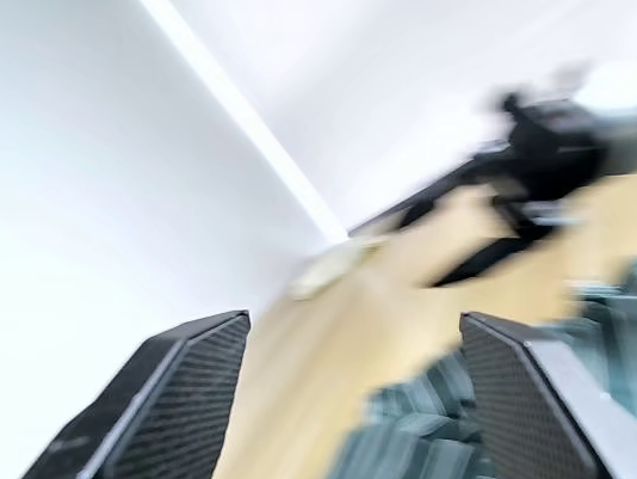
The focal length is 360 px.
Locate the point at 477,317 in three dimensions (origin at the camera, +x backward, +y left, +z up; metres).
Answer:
(-0.087, -0.040, -0.020)

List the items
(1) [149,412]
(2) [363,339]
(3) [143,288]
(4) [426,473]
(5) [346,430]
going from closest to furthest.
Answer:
(1) [149,412]
(4) [426,473]
(5) [346,430]
(2) [363,339]
(3) [143,288]

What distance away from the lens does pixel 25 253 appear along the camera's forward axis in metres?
0.595

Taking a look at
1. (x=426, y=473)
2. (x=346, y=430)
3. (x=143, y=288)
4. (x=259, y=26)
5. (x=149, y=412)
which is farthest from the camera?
(x=259, y=26)

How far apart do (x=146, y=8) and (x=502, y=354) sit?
117.8 centimetres

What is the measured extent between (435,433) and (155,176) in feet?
2.514

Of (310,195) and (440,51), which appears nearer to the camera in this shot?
(440,51)

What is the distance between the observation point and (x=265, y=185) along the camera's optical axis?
3.425ft

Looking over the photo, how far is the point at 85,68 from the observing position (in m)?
0.801

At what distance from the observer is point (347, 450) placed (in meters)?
0.309

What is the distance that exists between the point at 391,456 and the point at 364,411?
0.074 m

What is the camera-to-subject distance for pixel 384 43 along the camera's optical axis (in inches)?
34.14

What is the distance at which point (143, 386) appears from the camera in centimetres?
6.1

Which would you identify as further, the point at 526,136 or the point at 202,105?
the point at 202,105

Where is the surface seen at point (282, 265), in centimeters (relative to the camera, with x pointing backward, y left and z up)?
(-96.6, 9.6, -7.1)

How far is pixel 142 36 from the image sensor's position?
94.4cm

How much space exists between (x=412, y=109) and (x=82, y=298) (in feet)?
2.586

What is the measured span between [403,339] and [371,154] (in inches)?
26.06

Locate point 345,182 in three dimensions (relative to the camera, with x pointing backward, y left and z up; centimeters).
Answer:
(-102.9, -7.7, 15.9)

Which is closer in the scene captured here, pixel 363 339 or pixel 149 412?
pixel 149 412

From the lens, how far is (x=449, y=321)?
0.374 m

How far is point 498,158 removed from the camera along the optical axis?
0.837ft

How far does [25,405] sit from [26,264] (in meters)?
0.210
